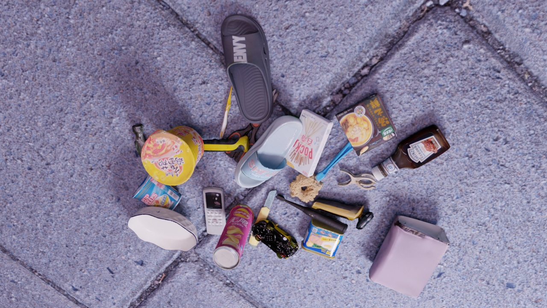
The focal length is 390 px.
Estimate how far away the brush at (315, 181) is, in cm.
104.4
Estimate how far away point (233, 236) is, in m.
1.012
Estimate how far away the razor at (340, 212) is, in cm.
107.4
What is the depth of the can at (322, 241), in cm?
110.8
